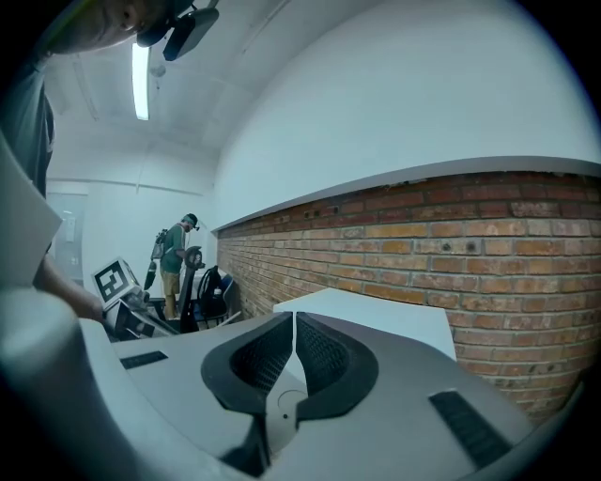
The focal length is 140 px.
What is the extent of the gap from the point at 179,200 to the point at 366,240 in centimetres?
299.0

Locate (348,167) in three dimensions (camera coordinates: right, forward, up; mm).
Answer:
(188, 485, 274)

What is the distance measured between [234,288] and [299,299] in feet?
4.926

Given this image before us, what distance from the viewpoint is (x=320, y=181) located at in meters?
0.583

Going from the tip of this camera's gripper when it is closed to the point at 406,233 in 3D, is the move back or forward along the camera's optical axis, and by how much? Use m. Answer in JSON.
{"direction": "forward", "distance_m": 0.351}

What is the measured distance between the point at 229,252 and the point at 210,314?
862 mm

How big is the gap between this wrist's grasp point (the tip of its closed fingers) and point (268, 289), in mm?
1074

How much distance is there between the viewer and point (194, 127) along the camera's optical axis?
5.638 ft

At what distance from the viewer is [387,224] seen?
51.1 centimetres

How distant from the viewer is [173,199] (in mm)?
2021

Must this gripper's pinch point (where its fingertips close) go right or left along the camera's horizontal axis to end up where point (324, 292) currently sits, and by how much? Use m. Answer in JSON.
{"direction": "right", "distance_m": 0.113}

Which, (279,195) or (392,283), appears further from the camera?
(279,195)

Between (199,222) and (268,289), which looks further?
(199,222)

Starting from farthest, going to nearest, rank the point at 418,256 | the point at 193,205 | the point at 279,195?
the point at 193,205 > the point at 279,195 > the point at 418,256

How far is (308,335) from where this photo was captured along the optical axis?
89 mm

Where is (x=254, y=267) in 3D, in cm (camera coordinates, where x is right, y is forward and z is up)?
(-42.2, 129.3, -25.3)

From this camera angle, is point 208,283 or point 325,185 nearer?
point 325,185

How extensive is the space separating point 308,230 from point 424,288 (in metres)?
0.622

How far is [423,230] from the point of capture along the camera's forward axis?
1.355 ft

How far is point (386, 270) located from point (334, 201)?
15.94 inches

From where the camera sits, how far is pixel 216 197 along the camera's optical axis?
84.10 inches

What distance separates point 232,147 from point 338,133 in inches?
77.09

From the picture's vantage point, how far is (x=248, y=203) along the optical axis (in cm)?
111.9

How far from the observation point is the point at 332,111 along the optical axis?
0.539 meters

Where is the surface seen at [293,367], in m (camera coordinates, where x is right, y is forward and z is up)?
(-0.016, 0.348, -0.389)

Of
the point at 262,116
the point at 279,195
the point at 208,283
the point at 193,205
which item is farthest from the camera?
the point at 193,205

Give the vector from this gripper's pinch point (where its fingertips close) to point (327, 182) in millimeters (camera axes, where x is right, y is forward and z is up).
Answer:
(124, 450, 292)
